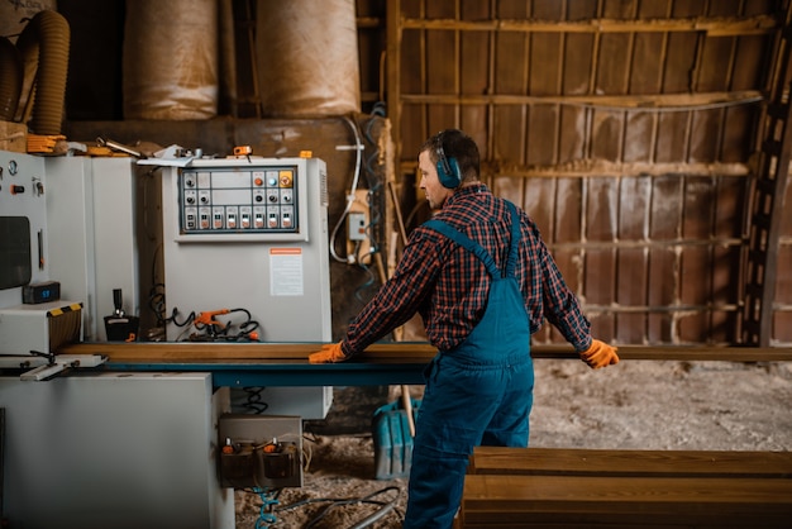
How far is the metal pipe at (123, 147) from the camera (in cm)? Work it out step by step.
Edge pixels: (95, 139), (144, 157)
True size: about 23.8 cm
Size in the image = sqrt((144 - 95)^2 + (157 - 139)^2) = 52 px
Focal length: about 680 px
Depth = focal length * true size / size in the image = 680 * 23.8 / 52 = 311.2 cm
